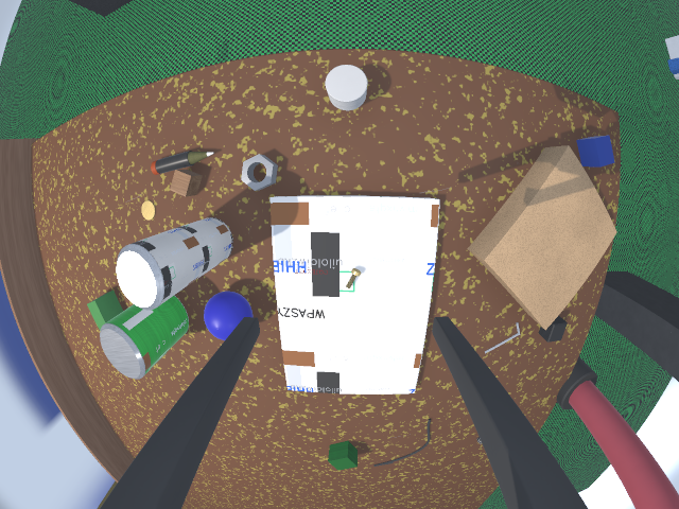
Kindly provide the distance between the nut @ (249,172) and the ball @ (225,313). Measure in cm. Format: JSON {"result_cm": 14.6}
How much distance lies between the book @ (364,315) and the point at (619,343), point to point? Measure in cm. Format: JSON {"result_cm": 242.2}
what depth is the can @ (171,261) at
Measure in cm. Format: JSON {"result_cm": 17.8}
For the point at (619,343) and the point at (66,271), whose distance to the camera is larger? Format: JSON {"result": "point at (619,343)"}
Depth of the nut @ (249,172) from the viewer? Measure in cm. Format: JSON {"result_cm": 26.0}
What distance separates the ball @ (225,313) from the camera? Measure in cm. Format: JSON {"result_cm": 26.0}
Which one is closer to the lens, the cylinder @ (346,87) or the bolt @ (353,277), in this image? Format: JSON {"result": "cylinder"}
